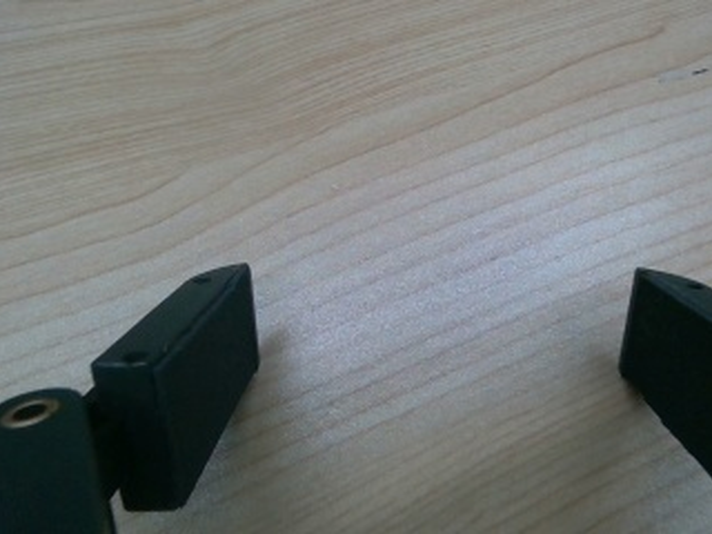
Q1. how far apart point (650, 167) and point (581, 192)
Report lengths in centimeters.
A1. 2.3 centimeters

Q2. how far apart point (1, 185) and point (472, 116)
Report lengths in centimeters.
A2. 12.9 centimeters

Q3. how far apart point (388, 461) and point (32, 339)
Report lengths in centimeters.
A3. 8.3 centimeters

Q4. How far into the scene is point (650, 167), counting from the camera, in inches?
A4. 5.0 inches

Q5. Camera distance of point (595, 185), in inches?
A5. 4.9 inches

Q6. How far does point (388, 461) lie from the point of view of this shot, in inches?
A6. 3.8 inches

